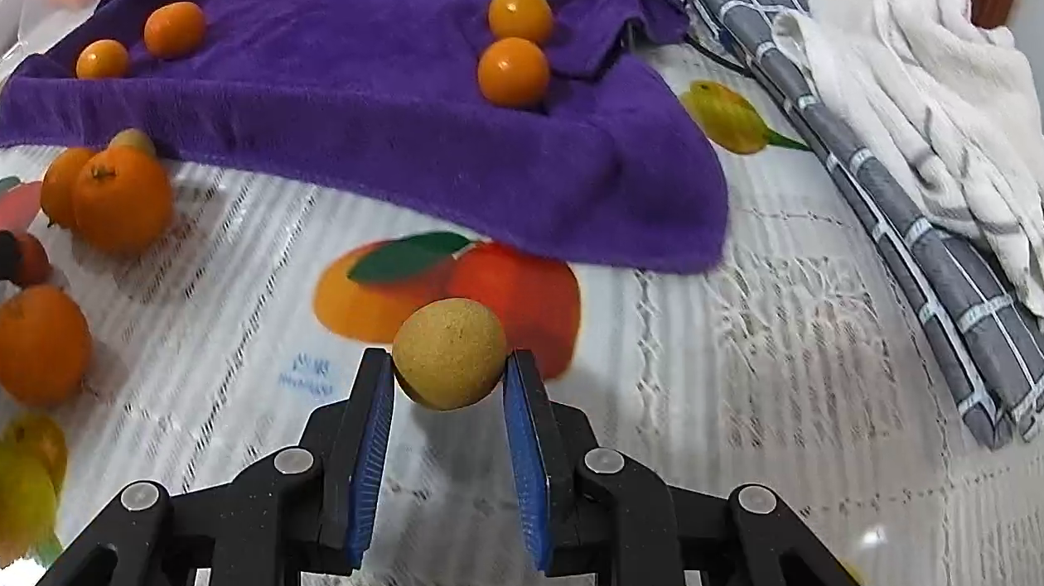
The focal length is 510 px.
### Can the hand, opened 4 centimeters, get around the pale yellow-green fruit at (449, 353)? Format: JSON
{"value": true}

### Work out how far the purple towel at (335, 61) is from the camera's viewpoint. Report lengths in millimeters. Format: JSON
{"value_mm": 248}

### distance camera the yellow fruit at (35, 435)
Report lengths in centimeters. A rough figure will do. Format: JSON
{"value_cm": 12}

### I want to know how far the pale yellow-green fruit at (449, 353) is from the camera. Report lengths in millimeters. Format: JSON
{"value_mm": 106}

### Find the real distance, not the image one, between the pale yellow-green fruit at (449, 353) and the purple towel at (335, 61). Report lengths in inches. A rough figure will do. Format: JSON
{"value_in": 8}

